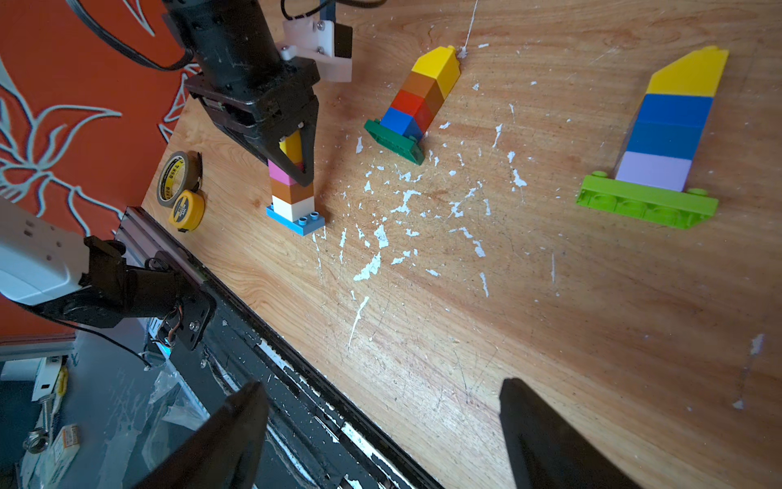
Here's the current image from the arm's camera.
Relative to the jaws and in their own frame, the dark green plate at (x=393, y=142) is 0.8 centimetres to the right, 4.7 centimetres up and 21.5 centimetres forward.
Relative to the end effector, the lime plate at (x=648, y=203) falls on the right.
To center on the short light blue plastic plate at (x=302, y=223), the arm must translate left.
Along the tool axis, the short light blue plastic plate at (x=302, y=223) sits beyond the tool tip by 21.7 centimetres.
Along the gripper's pointing direction, the lime plate at (x=648, y=203) lies ahead of the fingertips by 10.6 centimetres.
For the jaws to point directly at the lime plate at (x=648, y=203), the camera frame direction is up.
